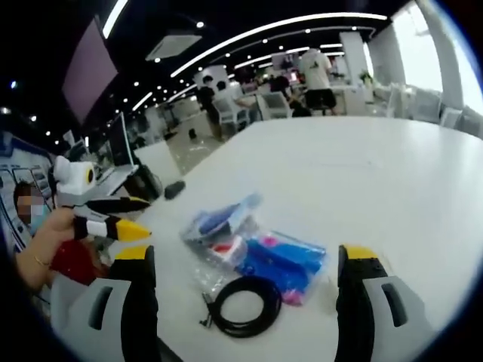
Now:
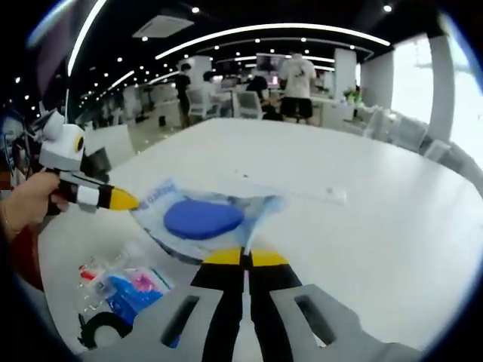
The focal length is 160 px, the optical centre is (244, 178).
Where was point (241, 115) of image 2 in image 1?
[271, 116]
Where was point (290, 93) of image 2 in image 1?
[311, 86]
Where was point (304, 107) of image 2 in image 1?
[327, 98]
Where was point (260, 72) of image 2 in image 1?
[277, 71]
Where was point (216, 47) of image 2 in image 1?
[228, 55]
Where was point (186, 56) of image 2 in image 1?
[200, 68]
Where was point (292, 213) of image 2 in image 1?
[350, 180]
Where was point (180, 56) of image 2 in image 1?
[195, 69]
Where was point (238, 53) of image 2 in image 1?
[249, 57]
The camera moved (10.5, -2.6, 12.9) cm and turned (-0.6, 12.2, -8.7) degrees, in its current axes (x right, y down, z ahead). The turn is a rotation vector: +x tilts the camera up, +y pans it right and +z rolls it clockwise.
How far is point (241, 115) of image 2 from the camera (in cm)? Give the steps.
In image 1: (271, 116)
Lens distortion: small
With the camera's turn undone = (271, 116) rotated by (0.6, -12.2, 8.7) degrees = (246, 117)
Parallax in x = 246 − 241 = 5 px, too small to triangulate
Depth ≈ 241.1 cm
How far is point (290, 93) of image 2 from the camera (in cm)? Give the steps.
In image 1: (311, 86)
Lens distortion: too large to triangulate
Depth ≈ 210.4 cm
